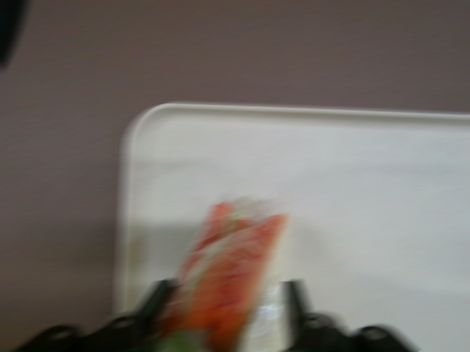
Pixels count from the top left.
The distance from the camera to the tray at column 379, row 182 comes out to 222mm.
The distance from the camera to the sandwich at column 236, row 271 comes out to 148mm.
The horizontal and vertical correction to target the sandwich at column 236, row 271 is 4mm to the right and 18mm up.
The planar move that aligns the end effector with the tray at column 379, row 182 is 103mm to the right and 50mm up.
